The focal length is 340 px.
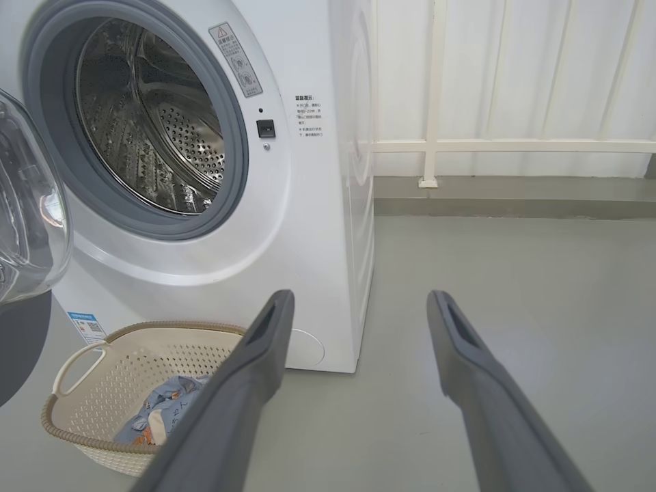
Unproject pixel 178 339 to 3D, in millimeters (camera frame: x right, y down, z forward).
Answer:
(-267, 169, 616)

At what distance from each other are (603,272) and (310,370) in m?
0.783

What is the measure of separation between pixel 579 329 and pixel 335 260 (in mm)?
565

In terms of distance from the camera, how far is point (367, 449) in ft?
1.672

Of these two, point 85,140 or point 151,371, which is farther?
point 151,371

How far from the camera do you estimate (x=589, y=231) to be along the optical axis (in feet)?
3.272

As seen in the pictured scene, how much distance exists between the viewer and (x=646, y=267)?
32.00 inches

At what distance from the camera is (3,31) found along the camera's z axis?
41.1 centimetres

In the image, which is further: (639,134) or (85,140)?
(639,134)

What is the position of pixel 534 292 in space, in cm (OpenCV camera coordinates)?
(49.7, 11.4, 77.9)

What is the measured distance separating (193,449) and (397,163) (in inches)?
50.78

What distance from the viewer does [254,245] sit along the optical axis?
51.3 cm

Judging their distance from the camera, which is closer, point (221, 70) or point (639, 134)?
point (221, 70)

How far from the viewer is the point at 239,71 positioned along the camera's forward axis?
392 millimetres

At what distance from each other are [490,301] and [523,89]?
734 mm

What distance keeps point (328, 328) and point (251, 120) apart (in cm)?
33.3

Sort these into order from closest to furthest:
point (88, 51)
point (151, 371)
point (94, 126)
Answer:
point (88, 51) < point (94, 126) < point (151, 371)

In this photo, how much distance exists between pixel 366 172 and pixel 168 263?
395 millimetres

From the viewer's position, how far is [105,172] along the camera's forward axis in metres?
0.565

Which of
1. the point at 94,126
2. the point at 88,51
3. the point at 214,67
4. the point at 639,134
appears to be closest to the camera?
the point at 214,67

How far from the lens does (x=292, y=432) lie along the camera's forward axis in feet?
1.799

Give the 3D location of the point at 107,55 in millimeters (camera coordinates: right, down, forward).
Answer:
(-347, -300, 535)

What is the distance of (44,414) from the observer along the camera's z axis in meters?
0.461
